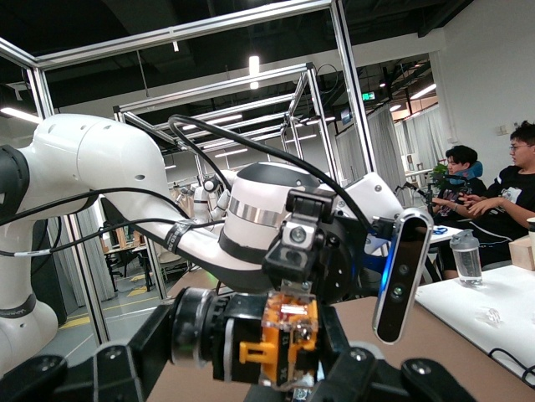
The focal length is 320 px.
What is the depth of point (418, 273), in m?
0.212
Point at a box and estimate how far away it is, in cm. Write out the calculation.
Pixel: (521, 247)
Endpoints: (519, 239), (524, 268)
Size in pixels = √((524 - 519)² + (268 - 239)²) = 29 px
True size ≈ 10.1 cm
Distance = focal length · true size / size in pixels = 320 · 10.1 / 29 = 111.4 cm
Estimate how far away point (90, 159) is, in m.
0.401
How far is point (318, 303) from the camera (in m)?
0.144
